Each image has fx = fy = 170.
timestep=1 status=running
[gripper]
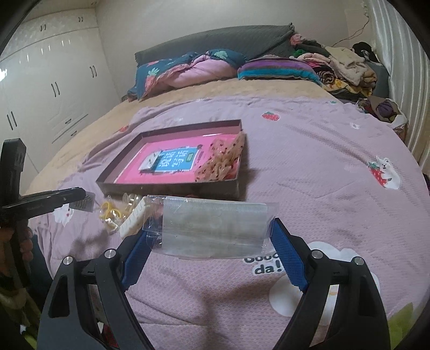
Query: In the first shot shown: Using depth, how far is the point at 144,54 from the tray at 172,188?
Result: 250.3cm
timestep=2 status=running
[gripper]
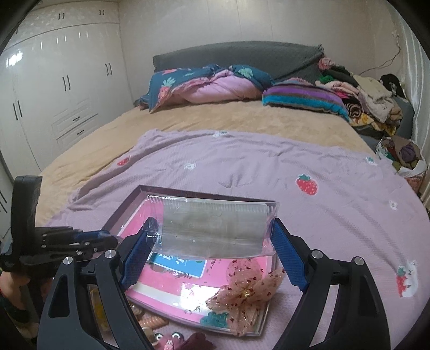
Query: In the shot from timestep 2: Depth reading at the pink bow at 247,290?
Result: 16.4cm
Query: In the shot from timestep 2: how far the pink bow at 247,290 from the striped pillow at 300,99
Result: 106.8cm
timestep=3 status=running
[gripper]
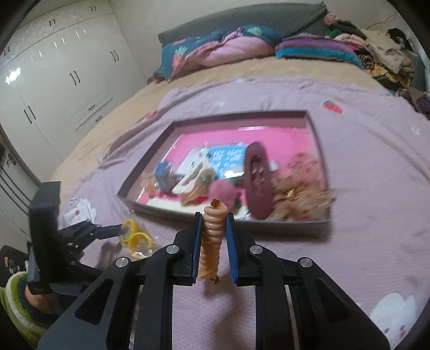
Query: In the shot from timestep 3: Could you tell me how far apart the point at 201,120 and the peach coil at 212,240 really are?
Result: 29.7cm
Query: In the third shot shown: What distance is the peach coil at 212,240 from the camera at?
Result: 11.2cm
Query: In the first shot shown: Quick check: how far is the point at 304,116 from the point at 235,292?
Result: 49.1cm
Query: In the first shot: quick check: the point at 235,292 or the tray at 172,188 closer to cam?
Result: the point at 235,292
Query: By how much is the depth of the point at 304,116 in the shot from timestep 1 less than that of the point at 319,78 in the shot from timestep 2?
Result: 88.7cm
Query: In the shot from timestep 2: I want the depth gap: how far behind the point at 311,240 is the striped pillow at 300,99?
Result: 62.3cm
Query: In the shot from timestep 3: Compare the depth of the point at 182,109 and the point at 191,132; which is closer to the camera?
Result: the point at 191,132
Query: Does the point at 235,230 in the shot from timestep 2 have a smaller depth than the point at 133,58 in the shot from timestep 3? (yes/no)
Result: yes
